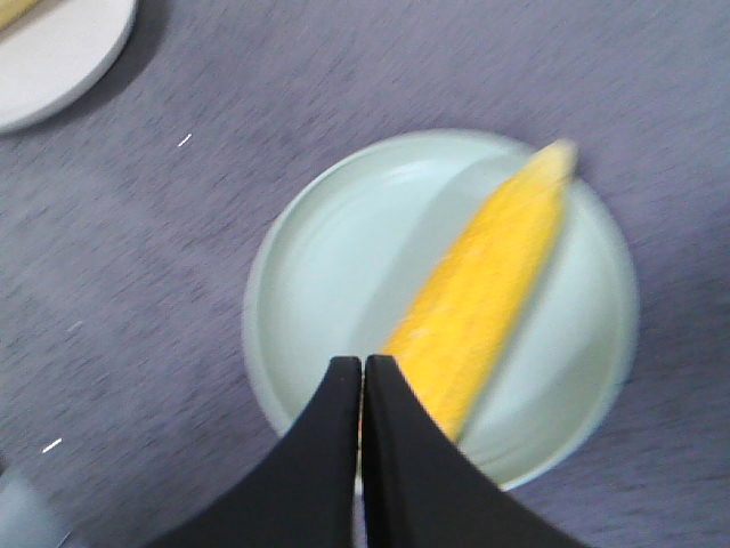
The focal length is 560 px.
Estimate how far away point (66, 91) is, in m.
0.366
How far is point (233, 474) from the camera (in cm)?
27.6
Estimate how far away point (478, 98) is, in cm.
35.3
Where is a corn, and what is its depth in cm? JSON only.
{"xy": [449, 339], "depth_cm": 24.1}
